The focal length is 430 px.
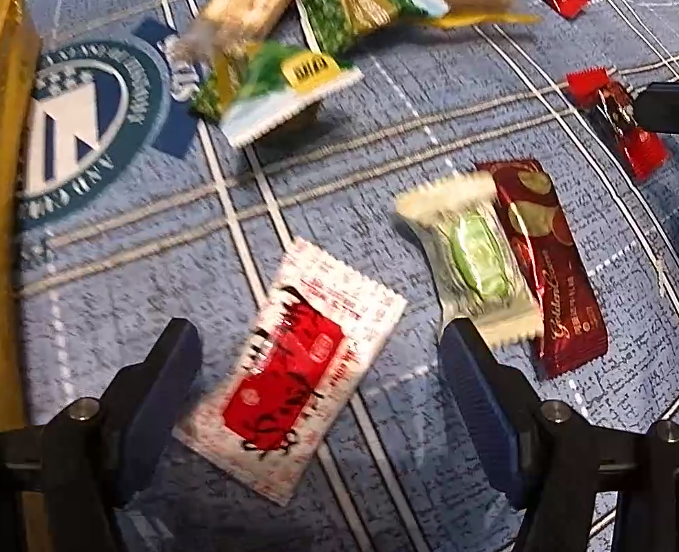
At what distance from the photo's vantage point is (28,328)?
0.391 feet

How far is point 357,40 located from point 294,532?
0.661 feet

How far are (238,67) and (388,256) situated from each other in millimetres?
84

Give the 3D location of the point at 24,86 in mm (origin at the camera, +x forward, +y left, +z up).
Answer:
(145, 150, 85)

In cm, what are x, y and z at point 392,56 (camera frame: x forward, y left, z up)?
(17.8, -2.6, 10.1)

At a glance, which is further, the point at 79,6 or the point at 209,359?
the point at 79,6

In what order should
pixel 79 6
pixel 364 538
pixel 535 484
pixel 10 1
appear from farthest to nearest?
pixel 79 6 > pixel 10 1 > pixel 364 538 > pixel 535 484

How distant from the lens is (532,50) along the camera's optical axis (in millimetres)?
191

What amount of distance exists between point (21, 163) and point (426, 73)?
0.189 meters

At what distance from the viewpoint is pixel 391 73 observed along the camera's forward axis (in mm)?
173

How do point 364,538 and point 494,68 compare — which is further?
point 494,68

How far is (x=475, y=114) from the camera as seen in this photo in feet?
0.549

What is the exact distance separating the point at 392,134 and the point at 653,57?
22.9cm

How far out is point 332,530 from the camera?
0.108 meters

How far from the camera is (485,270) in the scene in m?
0.123

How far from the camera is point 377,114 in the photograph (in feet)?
0.536

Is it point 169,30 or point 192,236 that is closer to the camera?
point 192,236

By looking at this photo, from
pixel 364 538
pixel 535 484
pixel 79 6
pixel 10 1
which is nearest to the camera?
pixel 535 484

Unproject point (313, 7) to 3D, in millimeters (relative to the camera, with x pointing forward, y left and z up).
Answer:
(165, 11, 122)

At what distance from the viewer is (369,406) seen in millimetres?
123

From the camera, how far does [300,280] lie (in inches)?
4.97

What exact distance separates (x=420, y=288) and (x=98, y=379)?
108 mm

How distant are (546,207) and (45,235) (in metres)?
0.187
